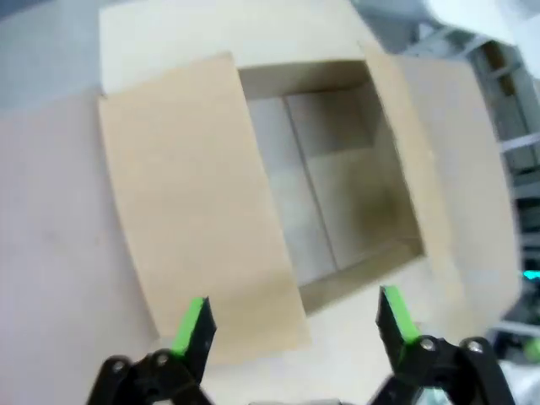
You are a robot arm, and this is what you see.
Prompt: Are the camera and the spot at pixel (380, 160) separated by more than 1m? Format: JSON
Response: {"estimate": false}

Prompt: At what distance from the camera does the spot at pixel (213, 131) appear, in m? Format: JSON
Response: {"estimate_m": 0.23}

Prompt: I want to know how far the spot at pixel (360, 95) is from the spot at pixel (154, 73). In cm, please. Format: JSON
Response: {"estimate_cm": 32}

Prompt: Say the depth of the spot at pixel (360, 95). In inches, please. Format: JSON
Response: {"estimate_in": 17}

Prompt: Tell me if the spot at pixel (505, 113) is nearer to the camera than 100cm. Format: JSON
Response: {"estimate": false}

